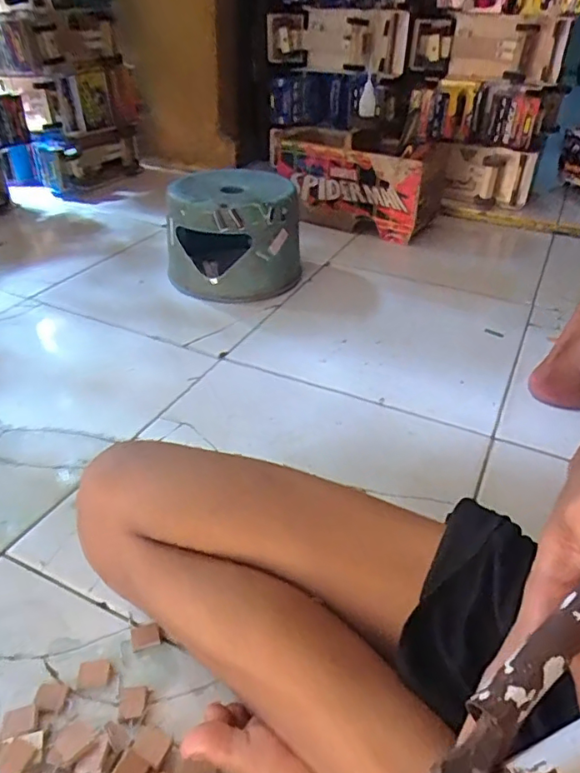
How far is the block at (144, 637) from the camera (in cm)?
46.5
